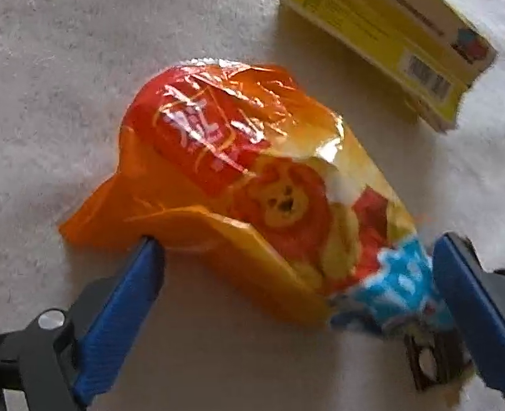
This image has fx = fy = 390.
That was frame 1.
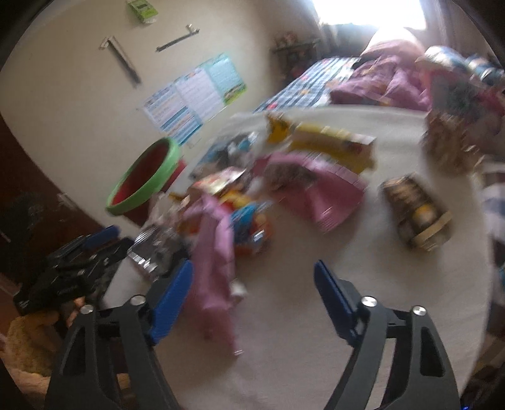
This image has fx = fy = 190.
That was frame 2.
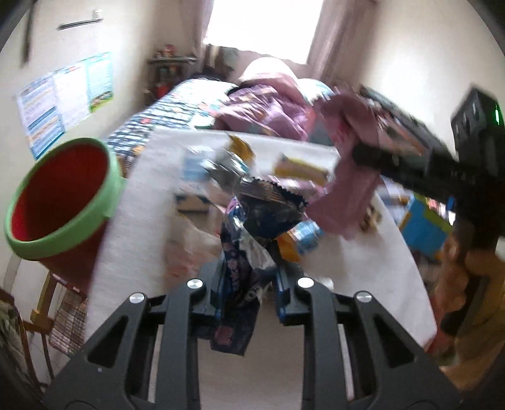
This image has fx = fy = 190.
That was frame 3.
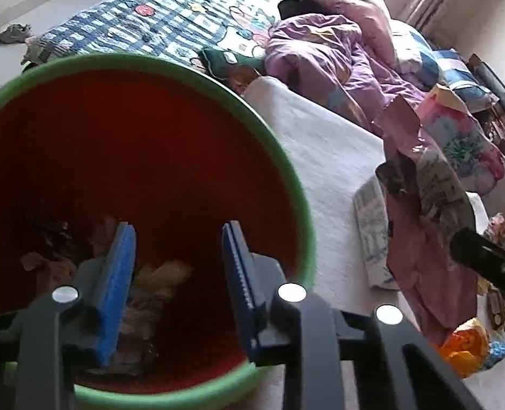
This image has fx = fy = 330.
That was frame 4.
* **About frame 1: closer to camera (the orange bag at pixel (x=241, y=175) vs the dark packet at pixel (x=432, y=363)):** the orange bag
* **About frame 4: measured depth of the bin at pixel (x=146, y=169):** 0.283m
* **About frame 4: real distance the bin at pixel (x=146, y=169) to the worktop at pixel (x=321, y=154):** 0.190m
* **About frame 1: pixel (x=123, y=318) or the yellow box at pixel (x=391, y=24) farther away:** the yellow box at pixel (x=391, y=24)
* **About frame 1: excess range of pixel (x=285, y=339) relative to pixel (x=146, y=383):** 0.025m
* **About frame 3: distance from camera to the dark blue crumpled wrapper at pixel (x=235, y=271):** 0.094m
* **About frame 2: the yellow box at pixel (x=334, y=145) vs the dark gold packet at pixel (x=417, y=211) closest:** the dark gold packet
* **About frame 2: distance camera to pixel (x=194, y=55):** 1.405m
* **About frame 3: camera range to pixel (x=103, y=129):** 1.573m
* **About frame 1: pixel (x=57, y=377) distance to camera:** 0.063m
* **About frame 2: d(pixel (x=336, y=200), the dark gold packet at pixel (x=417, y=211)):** 0.089m
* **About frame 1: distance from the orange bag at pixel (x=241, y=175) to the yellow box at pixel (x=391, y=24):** 0.122m
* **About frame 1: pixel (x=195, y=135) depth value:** 0.112m
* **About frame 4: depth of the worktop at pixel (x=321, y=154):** 0.362m
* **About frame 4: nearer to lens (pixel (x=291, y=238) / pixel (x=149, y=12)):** pixel (x=291, y=238)
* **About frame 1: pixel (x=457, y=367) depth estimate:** 0.158m
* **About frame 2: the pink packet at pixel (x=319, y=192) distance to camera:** 0.186m
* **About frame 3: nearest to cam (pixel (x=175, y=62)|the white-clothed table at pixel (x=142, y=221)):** the white-clothed table at pixel (x=142, y=221)
